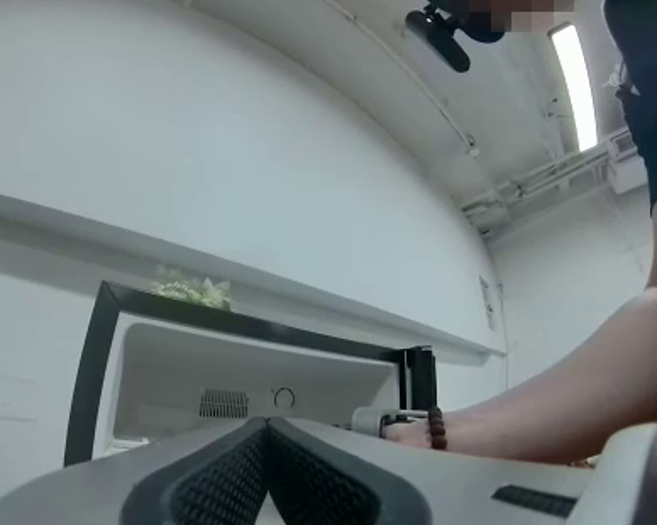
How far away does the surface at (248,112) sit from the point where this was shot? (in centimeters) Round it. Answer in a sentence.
The surface at (248,112) lies at roughly 104 centimeters from the camera.
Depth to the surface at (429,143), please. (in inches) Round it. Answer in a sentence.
In camera coordinates, the surface at (429,143) has a depth of 90 inches.
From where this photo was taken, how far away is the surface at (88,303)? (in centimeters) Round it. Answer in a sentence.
In camera coordinates, the surface at (88,303) has a depth of 48 centimeters.
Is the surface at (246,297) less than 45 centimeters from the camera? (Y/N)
N
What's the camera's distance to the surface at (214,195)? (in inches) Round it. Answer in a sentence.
Seen from the camera, the surface at (214,195) lies at a depth of 30 inches.
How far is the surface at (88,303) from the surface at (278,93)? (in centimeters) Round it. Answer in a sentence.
The actual distance between the surface at (88,303) and the surface at (278,93) is close to 135 centimeters.
